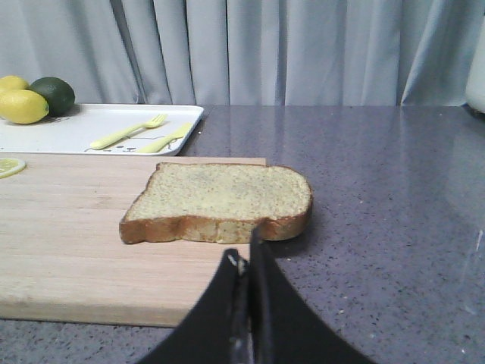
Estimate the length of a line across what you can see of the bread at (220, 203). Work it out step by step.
True size ≈ 13.9 cm
Edges: (132, 203), (311, 203)
Size in the image = 311 − 132 = 179 px
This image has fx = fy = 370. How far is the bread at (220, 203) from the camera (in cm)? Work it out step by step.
Depth = focal length × true size ÷ size in the image = 370 × 13.9 ÷ 179 = 28.7 cm
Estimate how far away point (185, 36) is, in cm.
73.1
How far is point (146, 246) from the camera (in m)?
0.270
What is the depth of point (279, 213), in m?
0.274
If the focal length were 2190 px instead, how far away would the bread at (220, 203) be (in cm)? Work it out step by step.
Depth = focal length × true size ÷ size in the image = 2190 × 13.9 ÷ 179 = 170.1 cm
